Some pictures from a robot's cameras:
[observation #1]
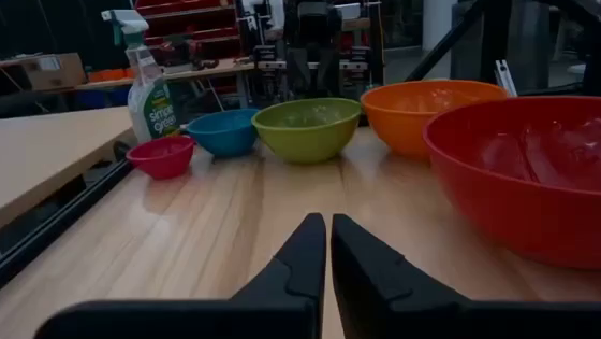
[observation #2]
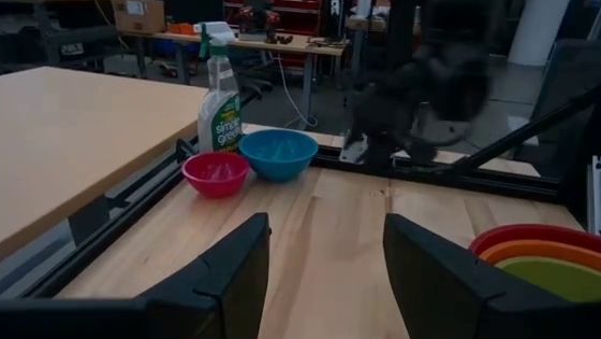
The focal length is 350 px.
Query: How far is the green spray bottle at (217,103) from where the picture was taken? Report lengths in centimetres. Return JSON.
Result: {"value_cm": 65.0}
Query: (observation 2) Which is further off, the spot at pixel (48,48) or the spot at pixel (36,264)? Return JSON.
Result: {"value": "spot at pixel (48,48)"}
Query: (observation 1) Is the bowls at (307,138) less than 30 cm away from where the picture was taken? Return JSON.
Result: {"value": false}
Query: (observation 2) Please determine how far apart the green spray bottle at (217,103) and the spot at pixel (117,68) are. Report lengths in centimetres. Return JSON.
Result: {"value_cm": 371.3}
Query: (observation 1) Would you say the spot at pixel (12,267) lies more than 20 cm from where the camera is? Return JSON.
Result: {"value": true}
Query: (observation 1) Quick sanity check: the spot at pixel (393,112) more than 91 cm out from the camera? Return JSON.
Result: {"value": false}
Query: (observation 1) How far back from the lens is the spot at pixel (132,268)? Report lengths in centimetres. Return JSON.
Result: {"value_cm": 39.4}
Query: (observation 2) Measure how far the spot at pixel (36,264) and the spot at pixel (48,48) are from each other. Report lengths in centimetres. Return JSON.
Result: {"value_cm": 337.7}
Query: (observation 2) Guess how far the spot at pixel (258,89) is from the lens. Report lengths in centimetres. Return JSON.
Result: {"value_cm": 368.5}
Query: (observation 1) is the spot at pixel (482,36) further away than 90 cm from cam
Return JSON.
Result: {"value": false}
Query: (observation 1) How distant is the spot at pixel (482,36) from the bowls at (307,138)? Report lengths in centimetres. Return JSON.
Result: {"value_cm": 43.1}
